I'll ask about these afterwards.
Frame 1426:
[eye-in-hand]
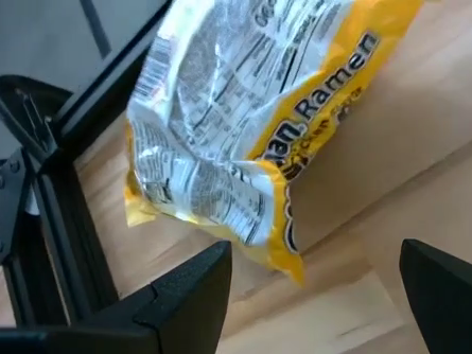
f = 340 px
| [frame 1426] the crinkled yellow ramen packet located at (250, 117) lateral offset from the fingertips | 0.021 metres left. |
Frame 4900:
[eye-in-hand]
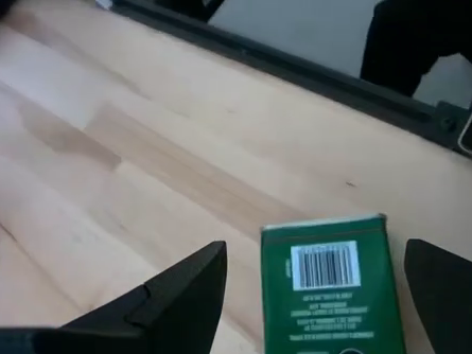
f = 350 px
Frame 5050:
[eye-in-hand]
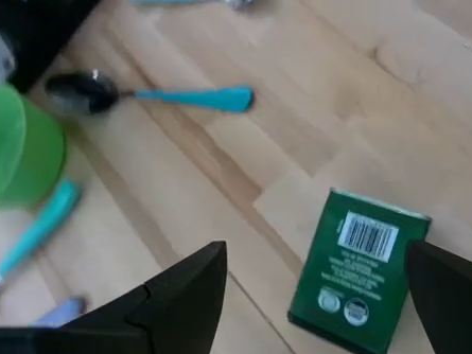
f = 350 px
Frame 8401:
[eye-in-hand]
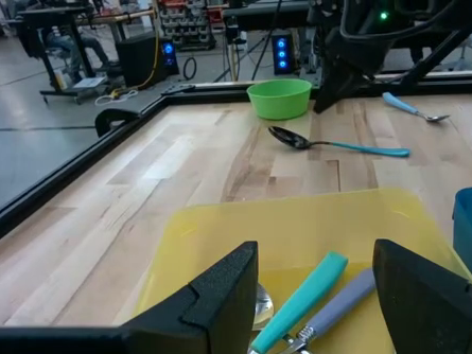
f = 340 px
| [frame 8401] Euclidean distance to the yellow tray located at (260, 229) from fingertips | 0.164 metres. |
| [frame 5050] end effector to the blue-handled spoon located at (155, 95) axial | 0.210 metres. |
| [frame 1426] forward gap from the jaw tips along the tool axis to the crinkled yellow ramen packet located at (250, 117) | 0.018 metres. |
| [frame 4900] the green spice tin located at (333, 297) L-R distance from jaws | 0.010 metres right. |
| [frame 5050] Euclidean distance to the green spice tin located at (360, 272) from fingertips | 0.086 metres. |
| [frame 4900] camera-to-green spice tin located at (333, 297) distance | 0.142 metres. |
